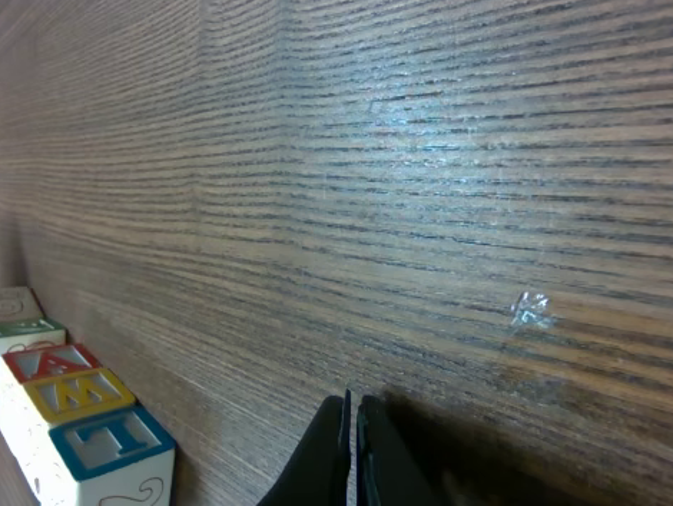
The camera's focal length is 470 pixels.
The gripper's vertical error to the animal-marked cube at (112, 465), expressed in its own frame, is 4.5 centimetres down.
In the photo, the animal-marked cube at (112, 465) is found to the left of the gripper.
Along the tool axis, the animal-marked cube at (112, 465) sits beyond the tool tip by 2.6 centimetres.
